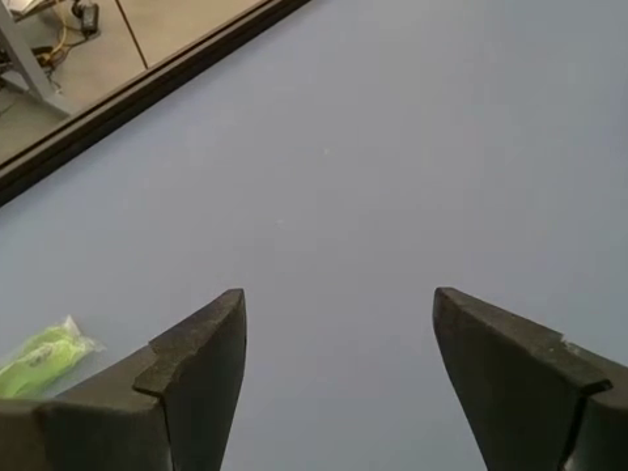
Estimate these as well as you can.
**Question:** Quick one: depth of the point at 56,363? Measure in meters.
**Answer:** Approx. 0.203 meters.

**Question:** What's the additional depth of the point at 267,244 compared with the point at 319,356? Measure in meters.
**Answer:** Approx. 0.048 meters.

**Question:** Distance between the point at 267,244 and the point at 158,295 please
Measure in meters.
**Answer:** Approx. 0.068 meters.

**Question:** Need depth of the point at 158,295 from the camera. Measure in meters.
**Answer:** Approx. 0.234 meters.

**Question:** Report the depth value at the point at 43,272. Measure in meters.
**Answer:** Approx. 0.248 meters.

